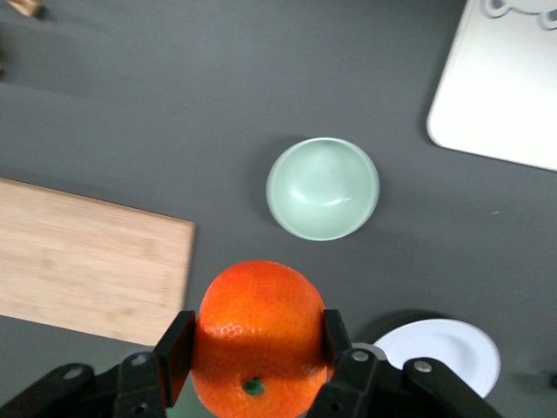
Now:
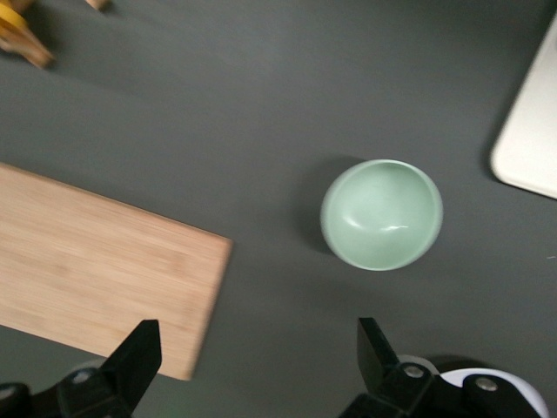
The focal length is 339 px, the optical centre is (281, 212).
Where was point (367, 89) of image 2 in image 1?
[301, 69]
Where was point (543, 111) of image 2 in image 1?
[473, 74]
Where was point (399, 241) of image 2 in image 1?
[345, 211]
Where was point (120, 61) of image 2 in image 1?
[64, 65]
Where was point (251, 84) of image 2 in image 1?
[190, 76]
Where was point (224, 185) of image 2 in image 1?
[179, 173]
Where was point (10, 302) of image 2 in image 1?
[7, 295]
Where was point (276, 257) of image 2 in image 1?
[237, 234]
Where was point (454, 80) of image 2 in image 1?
[384, 52]
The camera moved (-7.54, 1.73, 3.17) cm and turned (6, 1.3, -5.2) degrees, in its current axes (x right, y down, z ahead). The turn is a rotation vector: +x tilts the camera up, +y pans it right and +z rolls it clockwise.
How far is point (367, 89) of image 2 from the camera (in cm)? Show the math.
Match in image 1: (301, 69)
Lens distortion: small
With the camera's turn undone = (301, 69) rotated by (-6, -1.3, 5.2) degrees = (304, 111)
Parallax in x = 304 - 367 = -63 px
Pixels from centre = 304 - 281 = 23 px
Depth = (focal length * move right - pixels from centre * move ahead) / parallax = (339 * (-7.54) - 23 * 3.17) / (-63) = (-2556.06 - 72.91) / (-63) = -2628.97 / (-63) = 41.7 cm
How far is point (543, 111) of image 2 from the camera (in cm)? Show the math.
Match in image 1: (473, 74)
Lens distortion: small
With the camera's turn undone = (473, 74) rotated by (-6, -1.3, 5.2) degrees = (466, 132)
Parallax in x = 466 - 543 = -77 px
Pixels from centre = 466 - 281 = 185 px
Depth = (focal length * move right - pixels from centre * move ahead) / parallax = (339 * (-7.54) - 185 * 3.17) / (-77) = (-2556.06 - 586.45) / (-77) = -3142.51 / (-77) = 40.8 cm
